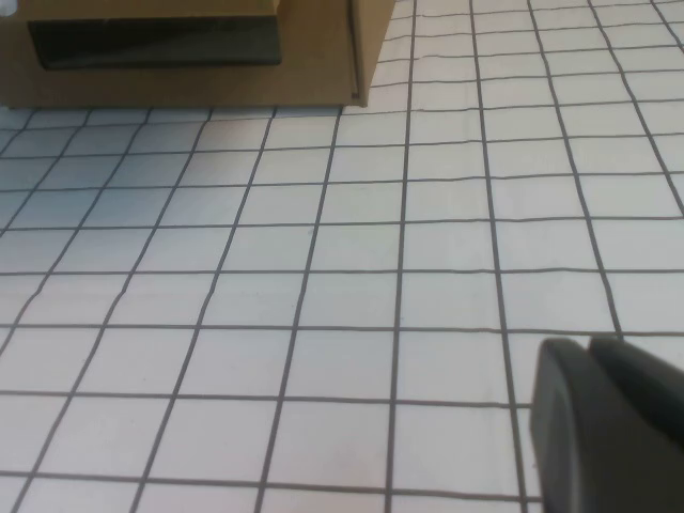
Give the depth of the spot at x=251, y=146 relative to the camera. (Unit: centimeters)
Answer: Roughly 43.5 centimeters.
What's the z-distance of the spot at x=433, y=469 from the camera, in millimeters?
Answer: Roughly 245 millimeters.
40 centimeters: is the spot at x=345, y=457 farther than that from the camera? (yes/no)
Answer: No.
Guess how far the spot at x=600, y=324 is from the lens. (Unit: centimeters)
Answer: Roughly 29.0 centimeters.
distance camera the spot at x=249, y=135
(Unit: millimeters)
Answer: Roughly 448 millimeters.
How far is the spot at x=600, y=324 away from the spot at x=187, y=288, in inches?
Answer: Roughly 7.9 inches.
